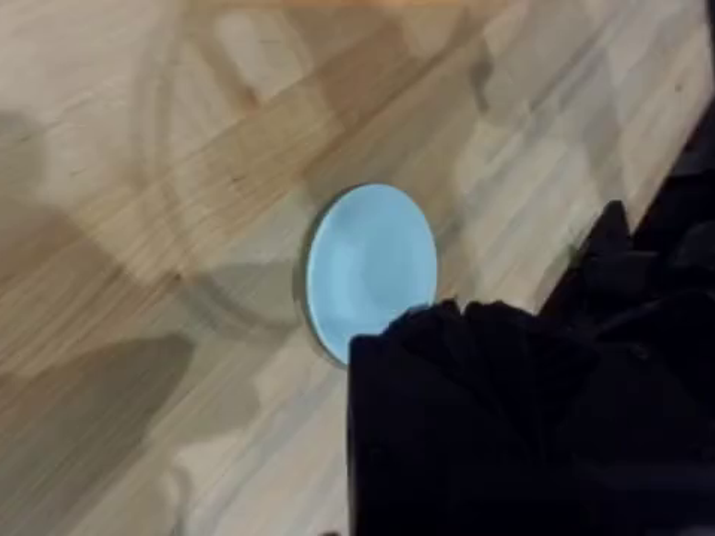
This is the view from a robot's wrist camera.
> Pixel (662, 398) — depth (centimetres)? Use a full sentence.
The camera sees pixel (662, 398) at a depth of 14.4 centimetres.
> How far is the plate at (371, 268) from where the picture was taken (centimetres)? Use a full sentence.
The plate at (371, 268) appears at a camera distance of 34.0 centimetres.
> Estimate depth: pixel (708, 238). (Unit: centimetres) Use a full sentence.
Relative to the camera, pixel (708, 238) sits at a depth of 45.7 centimetres.
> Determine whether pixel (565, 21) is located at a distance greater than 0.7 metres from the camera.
nope
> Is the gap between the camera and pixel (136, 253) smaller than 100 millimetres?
nope
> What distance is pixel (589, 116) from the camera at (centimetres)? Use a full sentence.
In this image, the depth of pixel (589, 116) is roughly 54.6 centimetres.
